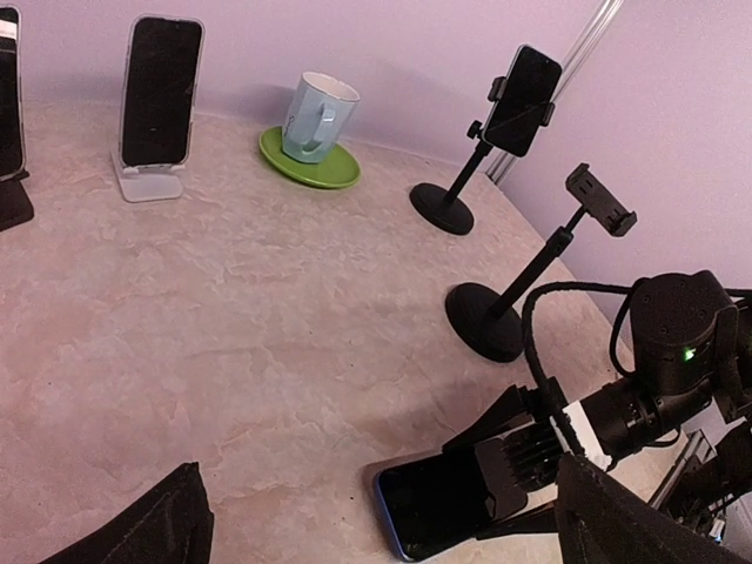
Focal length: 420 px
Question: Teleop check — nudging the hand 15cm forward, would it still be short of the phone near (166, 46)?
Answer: Yes.

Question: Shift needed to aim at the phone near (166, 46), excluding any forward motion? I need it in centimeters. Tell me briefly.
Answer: To aim the arm at the phone near (166, 46), jog it 19.6cm left and 14.9cm up.

